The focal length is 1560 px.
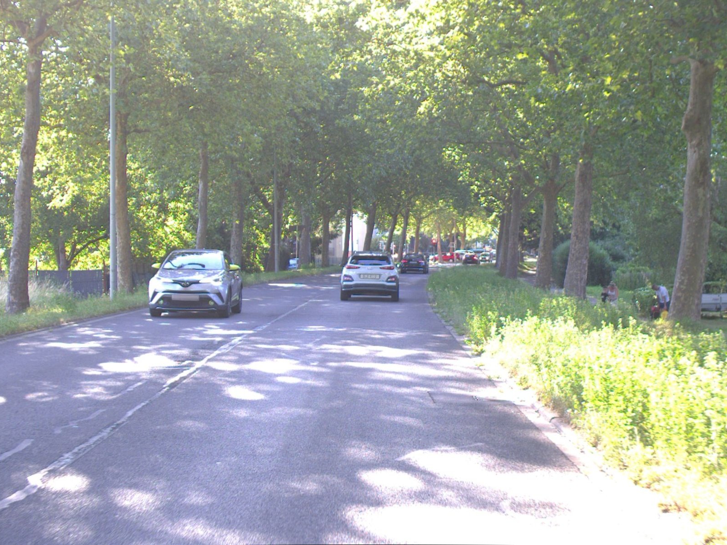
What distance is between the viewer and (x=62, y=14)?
111ft

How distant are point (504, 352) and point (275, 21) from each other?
952 inches

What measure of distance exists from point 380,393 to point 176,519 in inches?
318

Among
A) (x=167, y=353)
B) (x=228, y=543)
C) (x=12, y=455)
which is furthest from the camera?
(x=167, y=353)

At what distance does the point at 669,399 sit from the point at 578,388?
306 cm

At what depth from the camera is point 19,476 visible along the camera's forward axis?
1026cm

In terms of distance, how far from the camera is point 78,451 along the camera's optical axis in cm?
1159

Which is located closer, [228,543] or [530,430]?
[228,543]

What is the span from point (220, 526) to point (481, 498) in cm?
193

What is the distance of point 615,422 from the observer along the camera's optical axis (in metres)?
11.8

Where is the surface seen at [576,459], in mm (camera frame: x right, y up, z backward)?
(1617, -1412, -11831)

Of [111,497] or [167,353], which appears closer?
[111,497]

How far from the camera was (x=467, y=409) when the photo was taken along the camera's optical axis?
50.3 feet

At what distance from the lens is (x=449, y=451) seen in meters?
12.2

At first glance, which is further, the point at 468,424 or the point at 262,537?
the point at 468,424

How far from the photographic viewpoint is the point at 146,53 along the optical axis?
3753 centimetres

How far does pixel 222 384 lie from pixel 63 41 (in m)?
22.8

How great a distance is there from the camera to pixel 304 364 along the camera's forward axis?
67.2 feet

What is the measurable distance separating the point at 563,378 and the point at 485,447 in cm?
286

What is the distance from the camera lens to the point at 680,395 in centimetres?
1063

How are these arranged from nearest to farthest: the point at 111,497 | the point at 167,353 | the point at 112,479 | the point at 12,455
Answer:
1. the point at 111,497
2. the point at 112,479
3. the point at 12,455
4. the point at 167,353

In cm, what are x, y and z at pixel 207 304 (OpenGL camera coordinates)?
(-352, -73, -3507)

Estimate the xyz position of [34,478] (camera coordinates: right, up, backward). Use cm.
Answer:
(-215, -134, -1018)
